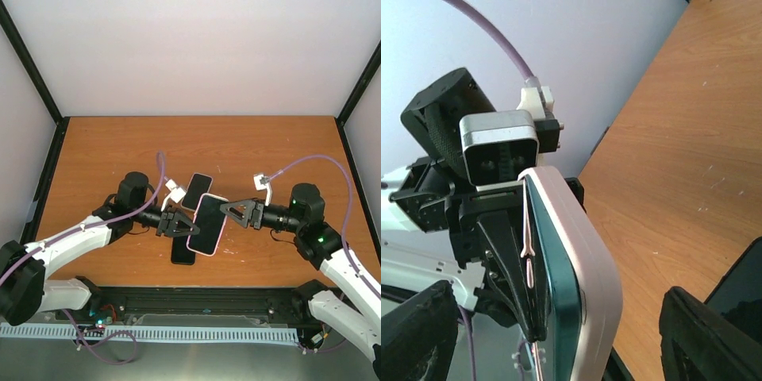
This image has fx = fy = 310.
Q1. Which way in the onboard image, up or down, gets the tool pointing at the case @ (600, 254)?
A1. Move up in the image.

Q2. Relative to my gripper, is the case @ (600, 254) on the left or the right?
A2. It's right for the case @ (600, 254).

